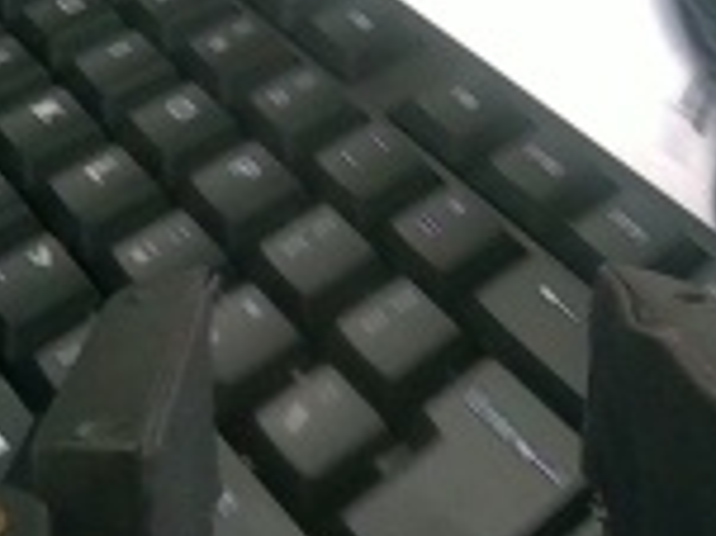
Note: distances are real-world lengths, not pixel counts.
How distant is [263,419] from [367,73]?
7.7 cm

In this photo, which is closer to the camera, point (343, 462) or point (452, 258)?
point (343, 462)

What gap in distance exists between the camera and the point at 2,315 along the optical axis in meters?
0.153

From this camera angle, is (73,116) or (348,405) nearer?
(348,405)

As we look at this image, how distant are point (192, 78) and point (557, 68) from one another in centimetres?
8.1

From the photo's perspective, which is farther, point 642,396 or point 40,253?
point 40,253

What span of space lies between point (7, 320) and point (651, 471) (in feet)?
0.332

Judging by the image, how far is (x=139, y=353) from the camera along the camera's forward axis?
8.5 cm

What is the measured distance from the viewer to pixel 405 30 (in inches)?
7.74

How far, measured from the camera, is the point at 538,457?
0.462ft

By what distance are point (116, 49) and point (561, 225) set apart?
0.286 ft

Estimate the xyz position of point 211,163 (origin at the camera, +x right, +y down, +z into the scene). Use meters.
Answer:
(-0.025, -0.018, 0.174)

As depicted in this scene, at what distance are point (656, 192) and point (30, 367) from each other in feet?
0.343

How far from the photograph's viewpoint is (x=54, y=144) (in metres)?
0.175

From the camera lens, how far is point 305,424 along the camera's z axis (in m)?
0.143

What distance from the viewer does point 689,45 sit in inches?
9.18

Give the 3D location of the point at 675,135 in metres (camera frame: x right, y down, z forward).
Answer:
(0.065, -0.027, 0.215)

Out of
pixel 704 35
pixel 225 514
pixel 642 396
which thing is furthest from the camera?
pixel 704 35

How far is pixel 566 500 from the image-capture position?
0.451 feet

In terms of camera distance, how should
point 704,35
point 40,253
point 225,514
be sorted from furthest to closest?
point 704,35 > point 40,253 > point 225,514

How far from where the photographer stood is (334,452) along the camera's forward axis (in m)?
0.140

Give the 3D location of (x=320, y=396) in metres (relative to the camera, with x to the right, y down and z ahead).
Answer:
(-0.006, 0.018, 0.146)

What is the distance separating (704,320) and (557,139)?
0.093 m
